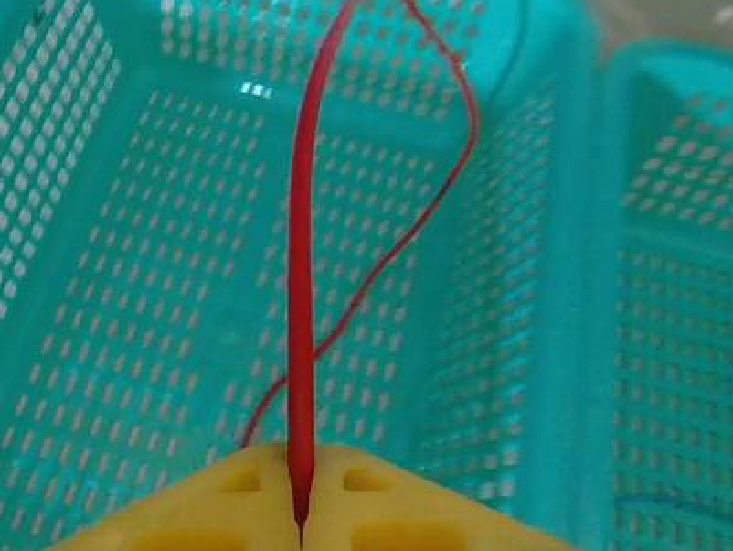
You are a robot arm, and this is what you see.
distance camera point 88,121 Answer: 362 mm
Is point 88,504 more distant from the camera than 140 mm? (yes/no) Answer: yes
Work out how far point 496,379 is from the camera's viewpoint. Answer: 288 mm
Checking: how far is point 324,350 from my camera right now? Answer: 353 mm
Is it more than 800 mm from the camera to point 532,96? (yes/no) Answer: no
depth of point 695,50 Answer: 331 mm
